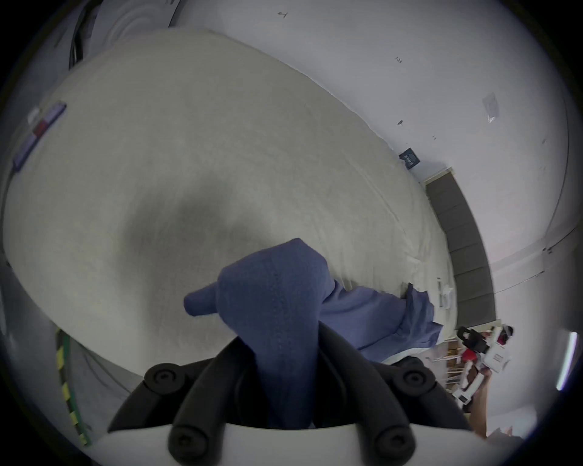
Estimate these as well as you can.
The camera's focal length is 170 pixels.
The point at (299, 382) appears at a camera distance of 6.5 centimetres.
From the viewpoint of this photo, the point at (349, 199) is 34.4 centimetres away.
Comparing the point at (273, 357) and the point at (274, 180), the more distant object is the point at (274, 180).
